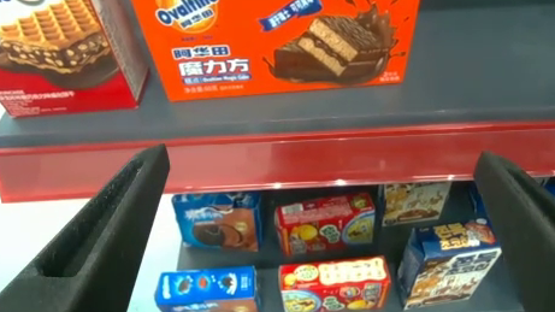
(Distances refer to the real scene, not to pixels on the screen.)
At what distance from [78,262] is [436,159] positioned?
9.02 inches

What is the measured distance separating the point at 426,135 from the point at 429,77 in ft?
0.18

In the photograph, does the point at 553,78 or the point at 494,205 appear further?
the point at 553,78

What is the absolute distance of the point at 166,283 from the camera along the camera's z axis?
0.53m

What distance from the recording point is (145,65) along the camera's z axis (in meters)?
0.29

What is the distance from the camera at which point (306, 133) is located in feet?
0.84

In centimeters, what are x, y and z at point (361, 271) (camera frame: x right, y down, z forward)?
(11.5, 15.6, 52.6)

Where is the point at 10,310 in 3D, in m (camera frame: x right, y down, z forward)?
(-0.049, 0.028, 0.072)

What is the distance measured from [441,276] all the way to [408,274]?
0.135 ft

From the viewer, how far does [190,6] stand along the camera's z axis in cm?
23.2

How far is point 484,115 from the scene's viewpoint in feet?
0.85

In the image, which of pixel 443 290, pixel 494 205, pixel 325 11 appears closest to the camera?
pixel 494 205

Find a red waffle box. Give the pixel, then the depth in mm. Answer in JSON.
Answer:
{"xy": [37, 29], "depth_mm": 240}

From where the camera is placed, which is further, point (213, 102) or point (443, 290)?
point (443, 290)

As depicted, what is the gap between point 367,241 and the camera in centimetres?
60.3

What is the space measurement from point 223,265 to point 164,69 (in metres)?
0.41

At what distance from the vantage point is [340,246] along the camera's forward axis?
1.983ft

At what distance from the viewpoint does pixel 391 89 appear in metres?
0.28

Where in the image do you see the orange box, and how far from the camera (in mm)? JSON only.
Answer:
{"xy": [272, 23], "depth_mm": 242}
